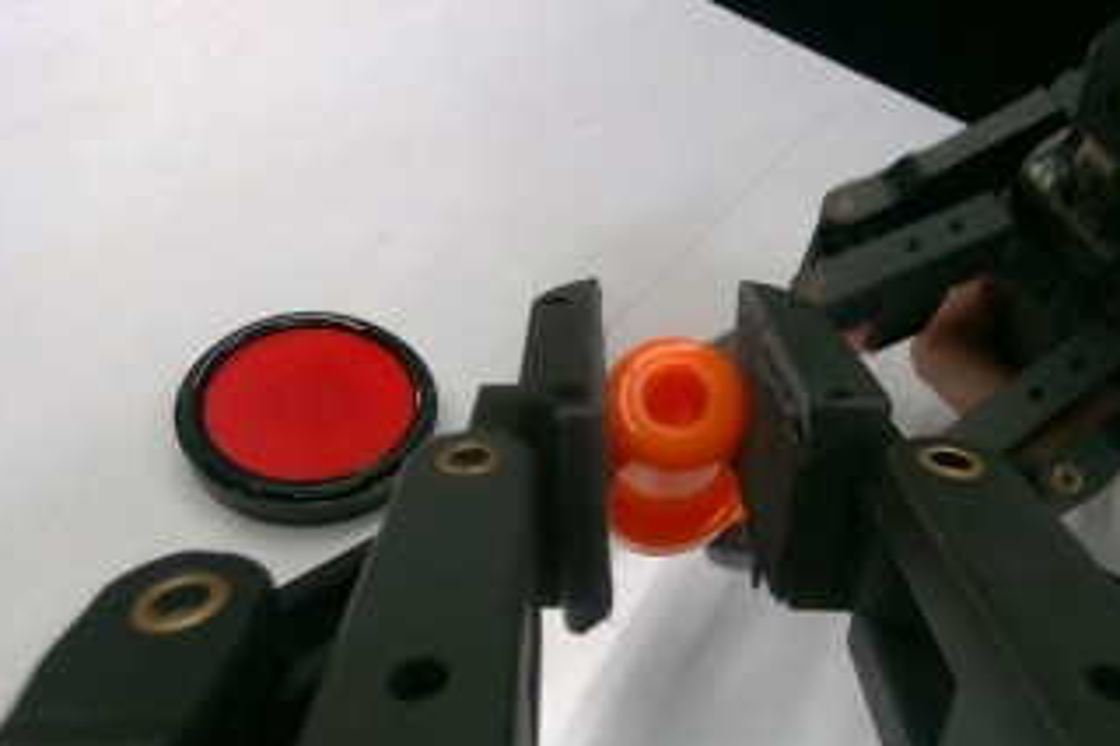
Q1. The round black-rimmed red disc or the small orange bottle, farther from camera?
A1. The round black-rimmed red disc

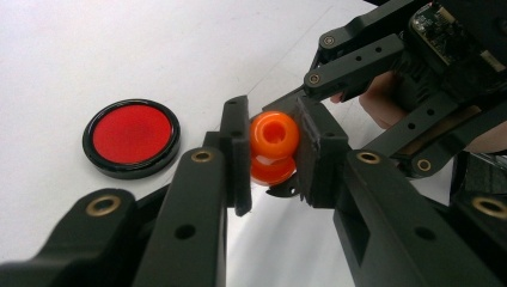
Q2. The small orange bottle or the round black-rimmed red disc, farther from camera?
A2. The round black-rimmed red disc

